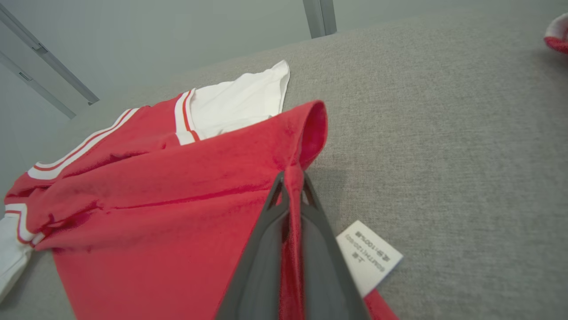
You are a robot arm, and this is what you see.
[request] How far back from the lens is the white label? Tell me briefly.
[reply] Around 4.2 inches.
